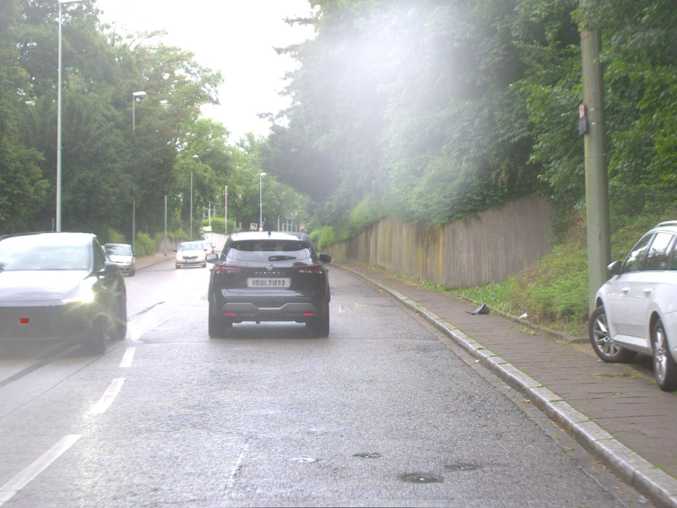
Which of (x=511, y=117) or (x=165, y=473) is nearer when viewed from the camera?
(x=165, y=473)

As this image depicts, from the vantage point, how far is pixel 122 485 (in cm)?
904

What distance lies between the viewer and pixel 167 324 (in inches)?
999

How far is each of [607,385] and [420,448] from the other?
150 inches

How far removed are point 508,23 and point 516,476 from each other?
82.8 ft

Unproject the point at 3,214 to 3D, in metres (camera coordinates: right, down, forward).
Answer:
(-12.89, -1.49, 55.68)

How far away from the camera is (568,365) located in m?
16.0

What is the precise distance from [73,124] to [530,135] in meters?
37.8

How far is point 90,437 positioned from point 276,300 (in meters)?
9.73

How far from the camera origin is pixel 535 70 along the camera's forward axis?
3367 cm

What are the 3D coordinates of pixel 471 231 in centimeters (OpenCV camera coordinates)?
(348, -59, 3785)

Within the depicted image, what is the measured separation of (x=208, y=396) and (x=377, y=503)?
5.82m

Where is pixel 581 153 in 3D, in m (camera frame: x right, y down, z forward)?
(4.77, -1.97, 28.51)

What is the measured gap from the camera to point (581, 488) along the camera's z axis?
9.07 m

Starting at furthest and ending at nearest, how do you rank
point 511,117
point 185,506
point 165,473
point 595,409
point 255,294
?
point 511,117, point 255,294, point 595,409, point 165,473, point 185,506

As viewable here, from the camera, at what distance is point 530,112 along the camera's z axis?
32.4 metres

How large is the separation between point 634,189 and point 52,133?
45.5 metres

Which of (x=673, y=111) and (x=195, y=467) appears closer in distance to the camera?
(x=195, y=467)

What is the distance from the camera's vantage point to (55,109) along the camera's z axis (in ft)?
218

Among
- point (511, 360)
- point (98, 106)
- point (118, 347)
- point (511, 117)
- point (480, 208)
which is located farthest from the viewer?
point (98, 106)

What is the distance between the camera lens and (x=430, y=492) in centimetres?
884

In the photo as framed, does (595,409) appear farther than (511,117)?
No

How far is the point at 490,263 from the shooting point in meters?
37.8
